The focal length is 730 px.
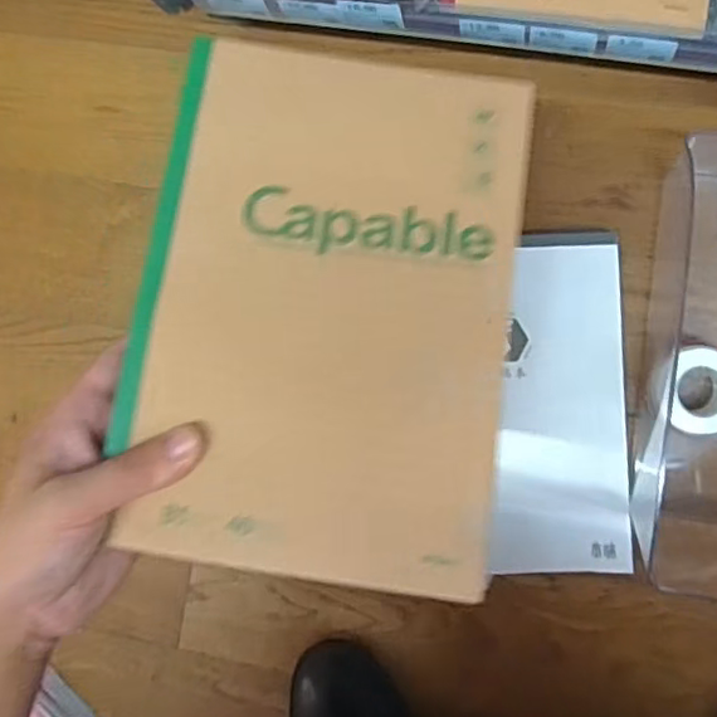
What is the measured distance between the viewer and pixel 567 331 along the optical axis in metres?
0.550

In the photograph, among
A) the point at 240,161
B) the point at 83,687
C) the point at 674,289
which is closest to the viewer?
the point at 240,161

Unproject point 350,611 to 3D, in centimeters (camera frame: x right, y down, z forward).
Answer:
(-0.3, 20.0, 62.3)

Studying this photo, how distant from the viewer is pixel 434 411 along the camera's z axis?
333 mm

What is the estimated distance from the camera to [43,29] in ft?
2.185

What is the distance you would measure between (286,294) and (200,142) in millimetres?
91

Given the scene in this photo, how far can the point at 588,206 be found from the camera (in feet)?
1.857

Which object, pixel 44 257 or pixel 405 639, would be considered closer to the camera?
pixel 405 639

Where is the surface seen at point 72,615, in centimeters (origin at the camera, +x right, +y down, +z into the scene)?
(-12.6, 11.2, 36.0)

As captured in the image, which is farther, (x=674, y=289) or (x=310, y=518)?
(x=674, y=289)

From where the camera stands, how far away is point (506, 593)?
597 millimetres

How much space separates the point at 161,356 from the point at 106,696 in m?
0.438

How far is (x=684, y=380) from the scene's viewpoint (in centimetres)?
53.9

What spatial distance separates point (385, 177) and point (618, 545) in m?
0.349

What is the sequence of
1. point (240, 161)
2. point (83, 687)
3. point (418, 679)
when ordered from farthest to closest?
point (83, 687), point (418, 679), point (240, 161)

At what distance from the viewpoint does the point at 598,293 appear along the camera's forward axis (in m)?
0.540

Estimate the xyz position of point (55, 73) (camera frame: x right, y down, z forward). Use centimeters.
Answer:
(-27.2, -26.0, 66.0)

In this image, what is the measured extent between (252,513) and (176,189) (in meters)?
0.159

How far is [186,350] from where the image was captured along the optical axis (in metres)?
0.354

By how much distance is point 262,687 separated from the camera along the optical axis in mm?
641

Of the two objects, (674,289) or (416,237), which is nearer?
(416,237)

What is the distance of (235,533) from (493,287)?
160mm

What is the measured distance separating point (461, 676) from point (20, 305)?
0.492m
